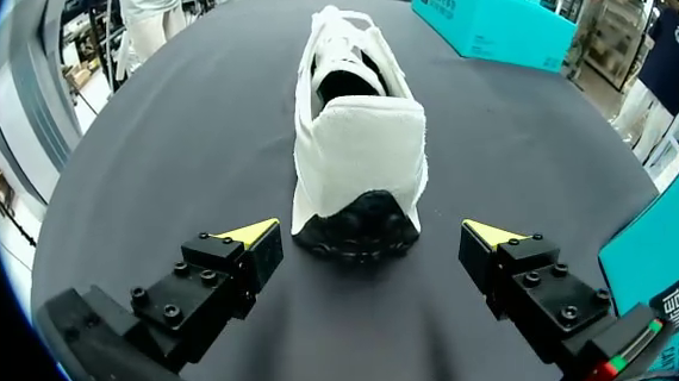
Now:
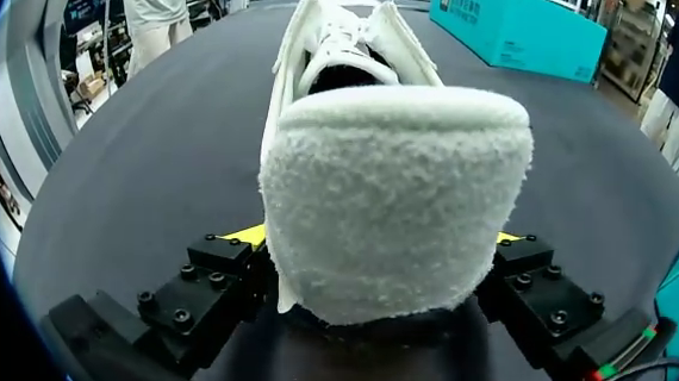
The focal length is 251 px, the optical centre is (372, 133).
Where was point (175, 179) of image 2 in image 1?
[204, 156]
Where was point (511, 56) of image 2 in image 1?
[481, 48]
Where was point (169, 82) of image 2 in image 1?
[178, 74]
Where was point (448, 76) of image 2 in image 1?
[425, 67]
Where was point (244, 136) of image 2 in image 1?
[258, 119]
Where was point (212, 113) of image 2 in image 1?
[226, 101]
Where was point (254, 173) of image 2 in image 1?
[271, 147]
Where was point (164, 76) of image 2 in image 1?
[171, 68]
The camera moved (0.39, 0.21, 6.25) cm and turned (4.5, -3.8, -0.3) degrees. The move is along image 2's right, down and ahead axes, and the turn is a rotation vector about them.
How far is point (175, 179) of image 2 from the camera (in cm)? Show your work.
In image 1: (204, 156)
Lens distortion: too large to triangulate
Estimated depth: about 14.8 cm
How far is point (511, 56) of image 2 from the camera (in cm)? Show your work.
In image 1: (481, 48)
Lens distortion: too large to triangulate
Estimated depth: about 36.2 cm
